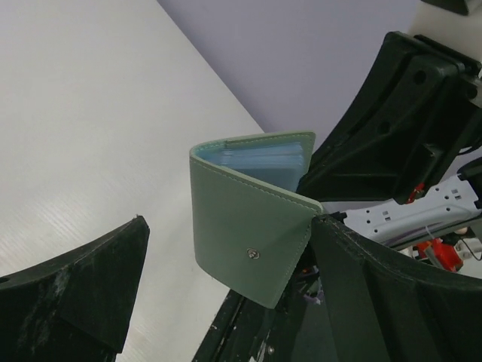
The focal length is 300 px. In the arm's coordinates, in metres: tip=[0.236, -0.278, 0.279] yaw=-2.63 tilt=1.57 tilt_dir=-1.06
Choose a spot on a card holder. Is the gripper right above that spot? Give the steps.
Card holder: pixel (251, 222)
Going straight down, the gripper lands at: (70, 325)
Gap right in the image ≈ 0.014 m
Gap up in the image ≈ 0.005 m
Image right, in the arm's axes = (cos(yaw), sin(yaw)) = (cos(-2.63), sin(-2.63)) = (-0.872, -0.490)
Image up, in the arm's axes = (-sin(yaw), cos(yaw)) = (0.490, -0.872)
Move = gap right · image right + gap up · image up = 0.014 · (-0.872, -0.490) + 0.005 · (0.490, -0.872) = (-0.010, -0.011) m
New position = tip + move = (0.236, -0.278) + (-0.010, -0.011) = (0.226, -0.289) m
Distance to move = √((-0.010)² + (-0.011)²) = 0.015 m
Lined up (within 0.02 m)? 0.015 < 0.02, so yes
